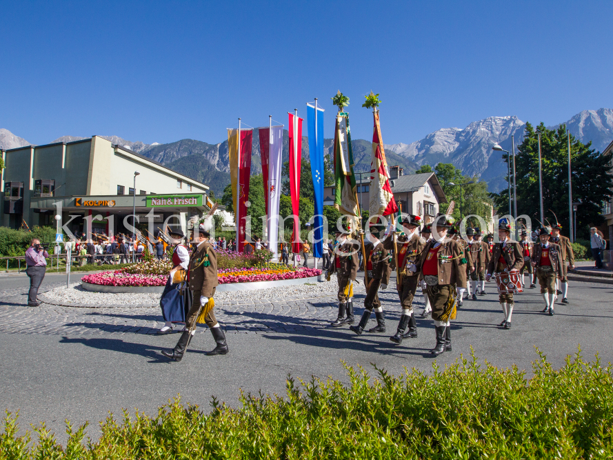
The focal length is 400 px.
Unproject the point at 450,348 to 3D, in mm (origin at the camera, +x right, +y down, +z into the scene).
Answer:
(2079, 1716, 5786)

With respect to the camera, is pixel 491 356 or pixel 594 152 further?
pixel 594 152

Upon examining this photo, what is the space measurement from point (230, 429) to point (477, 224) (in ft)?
205

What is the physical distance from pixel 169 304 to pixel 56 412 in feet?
10.7

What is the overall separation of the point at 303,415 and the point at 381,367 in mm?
2748

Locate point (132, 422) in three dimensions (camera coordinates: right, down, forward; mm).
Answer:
(-1431, 1583, 3211)

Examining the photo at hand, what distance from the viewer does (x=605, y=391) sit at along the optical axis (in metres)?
2.76

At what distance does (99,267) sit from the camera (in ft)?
76.0

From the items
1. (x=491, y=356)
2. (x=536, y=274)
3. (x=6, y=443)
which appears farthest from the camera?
(x=536, y=274)

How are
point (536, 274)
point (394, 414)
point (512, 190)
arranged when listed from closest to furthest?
point (394, 414), point (536, 274), point (512, 190)

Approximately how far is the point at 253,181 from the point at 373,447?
6671 centimetres

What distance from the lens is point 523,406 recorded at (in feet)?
8.37

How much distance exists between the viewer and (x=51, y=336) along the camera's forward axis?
21.9 feet

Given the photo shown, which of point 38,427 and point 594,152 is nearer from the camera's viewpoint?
point 38,427

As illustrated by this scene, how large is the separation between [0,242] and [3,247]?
0.51m

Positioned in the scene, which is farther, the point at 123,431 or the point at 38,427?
the point at 38,427

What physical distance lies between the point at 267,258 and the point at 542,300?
912 centimetres

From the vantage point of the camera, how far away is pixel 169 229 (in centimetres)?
647

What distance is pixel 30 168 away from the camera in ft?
137

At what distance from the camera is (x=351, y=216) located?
877cm

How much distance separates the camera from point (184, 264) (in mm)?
6506

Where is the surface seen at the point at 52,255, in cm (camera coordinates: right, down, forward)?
(-1589, 160, 2420)

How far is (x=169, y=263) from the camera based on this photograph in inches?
532
